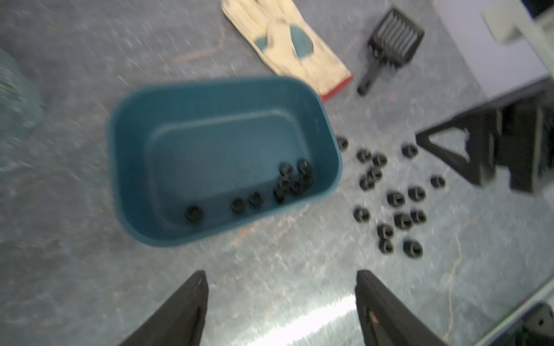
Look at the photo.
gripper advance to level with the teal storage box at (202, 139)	200 mm.
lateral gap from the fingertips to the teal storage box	107 mm to the left.
